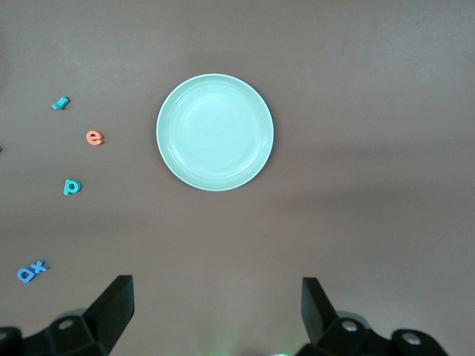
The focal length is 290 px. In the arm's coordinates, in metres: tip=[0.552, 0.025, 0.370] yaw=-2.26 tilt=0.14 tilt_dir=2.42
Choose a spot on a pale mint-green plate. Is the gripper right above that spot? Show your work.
Pale mint-green plate: at (215, 127)
Spot straight below the gripper: (232, 160)
Offset right in the picture ≈ -0.028 m
Offset up in the picture ≈ 0.059 m
Picture right, in the arm's axes = (cos(yaw), sin(yaw)) = (cos(-2.26), sin(-2.26)) = (-0.636, -0.772)
Picture up, in the arm's axes = (-sin(yaw), cos(yaw)) = (0.772, -0.636)
Move = offset right × picture right + offset up × picture up = -0.028 × (-0.636, -0.772) + 0.059 × (0.772, -0.636) = (0.063, -0.016) m
Target = tip + move = (0.552, 0.025) + (0.063, -0.016) = (0.615, 0.009) m
Distance to move = √(0.063² + (-0.016)²) = 0.065 m
Lined up (within 0.02 m)? 0.065 ≥ 0.02, so no
